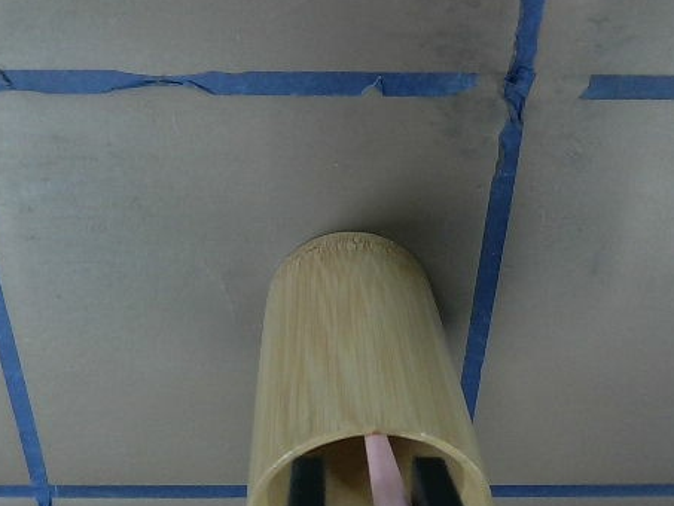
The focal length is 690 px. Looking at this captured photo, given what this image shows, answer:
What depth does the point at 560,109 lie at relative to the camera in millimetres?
289

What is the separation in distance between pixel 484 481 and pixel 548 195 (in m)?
0.142

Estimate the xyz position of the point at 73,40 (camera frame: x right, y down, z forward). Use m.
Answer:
(-0.104, -0.084, 0.268)

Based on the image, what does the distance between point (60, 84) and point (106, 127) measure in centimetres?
2.4

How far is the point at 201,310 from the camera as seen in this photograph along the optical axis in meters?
0.333

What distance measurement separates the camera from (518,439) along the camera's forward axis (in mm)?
382

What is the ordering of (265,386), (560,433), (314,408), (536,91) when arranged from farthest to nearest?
(560,433) > (536,91) > (265,386) > (314,408)

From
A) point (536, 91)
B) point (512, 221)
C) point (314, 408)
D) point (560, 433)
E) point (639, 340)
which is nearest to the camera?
point (314, 408)

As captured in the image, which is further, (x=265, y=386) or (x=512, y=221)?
(x=512, y=221)

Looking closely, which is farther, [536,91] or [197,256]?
[197,256]

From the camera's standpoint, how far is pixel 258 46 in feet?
0.892

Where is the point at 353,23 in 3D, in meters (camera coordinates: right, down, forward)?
(0.006, -0.090, 0.269)

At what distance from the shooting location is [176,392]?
1.176ft

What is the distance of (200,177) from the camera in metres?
0.299

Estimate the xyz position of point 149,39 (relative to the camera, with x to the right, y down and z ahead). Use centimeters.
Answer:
(-7.4, -8.4, 26.9)

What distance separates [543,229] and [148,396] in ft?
0.710

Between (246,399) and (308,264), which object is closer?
(308,264)

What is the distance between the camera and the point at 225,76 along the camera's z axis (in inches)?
10.92

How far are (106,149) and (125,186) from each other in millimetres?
18

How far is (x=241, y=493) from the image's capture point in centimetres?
39.7

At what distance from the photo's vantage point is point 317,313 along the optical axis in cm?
26.2

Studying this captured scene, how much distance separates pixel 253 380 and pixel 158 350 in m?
0.051

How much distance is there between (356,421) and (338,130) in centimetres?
13.2
